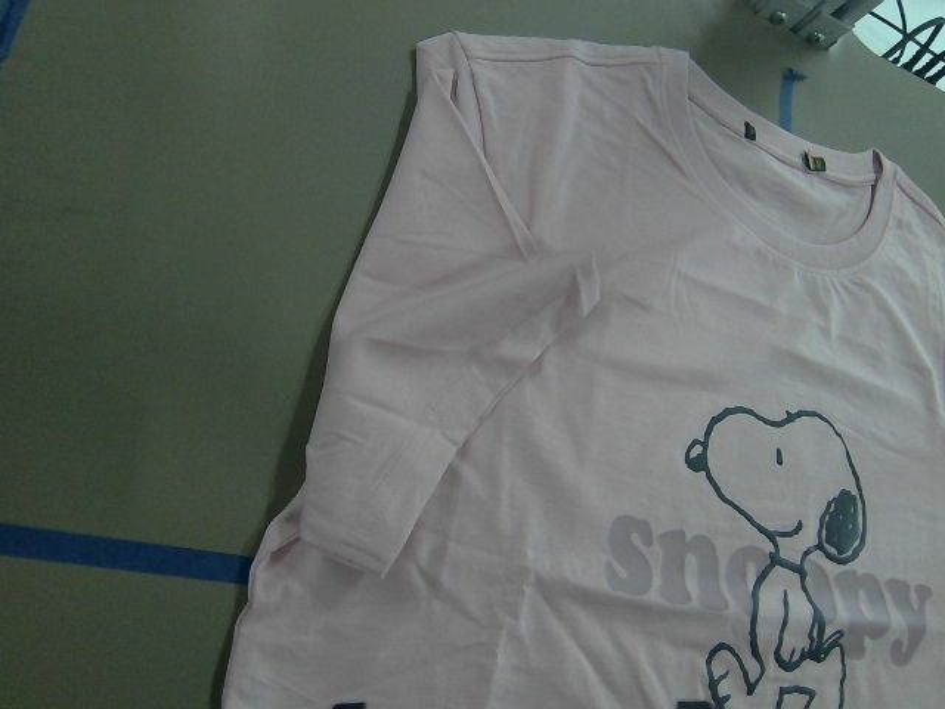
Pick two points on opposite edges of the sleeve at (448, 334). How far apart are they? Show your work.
Physical span ≈ 8.8 cm
Edge pixels: (343, 296), (528, 364)
Apparent span = √((528 - 343)² + (364 - 296)²) = 197 px
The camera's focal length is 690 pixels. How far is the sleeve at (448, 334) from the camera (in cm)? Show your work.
Depth = focal length × physical span / apparent span = 690 × 8.8 / 197 = 30.8 cm
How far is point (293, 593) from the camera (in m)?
0.25
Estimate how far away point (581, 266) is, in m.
0.34
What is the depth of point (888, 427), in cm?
39.7
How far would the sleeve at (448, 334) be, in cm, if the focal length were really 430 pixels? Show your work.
Depth = focal length × physical span / apparent span = 430 × 8.8 / 197 = 19.2 cm
